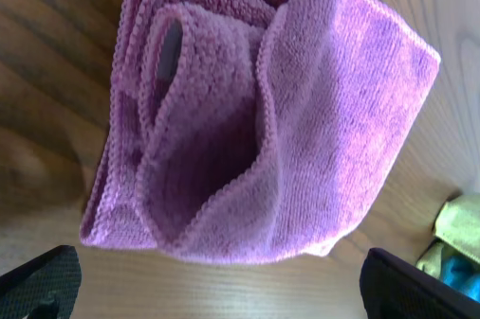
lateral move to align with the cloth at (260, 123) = Right: 0.6 inches.
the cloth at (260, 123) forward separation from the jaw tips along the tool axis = 0.9 inches.
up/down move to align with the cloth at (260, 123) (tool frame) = Up: 1.5 inches.
